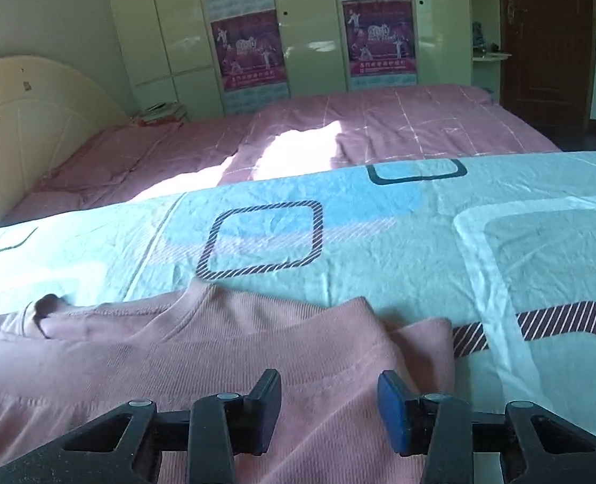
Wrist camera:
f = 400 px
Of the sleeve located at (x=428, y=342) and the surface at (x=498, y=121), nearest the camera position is the sleeve located at (x=428, y=342).
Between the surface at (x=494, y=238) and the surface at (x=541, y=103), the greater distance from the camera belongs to the surface at (x=541, y=103).
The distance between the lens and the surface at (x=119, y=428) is 0.08 m.
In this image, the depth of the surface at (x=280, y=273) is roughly 0.31 m.
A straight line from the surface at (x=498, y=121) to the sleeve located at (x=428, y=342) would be 1.17 m long.
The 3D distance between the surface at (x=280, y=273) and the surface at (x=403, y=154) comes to 0.78 m.
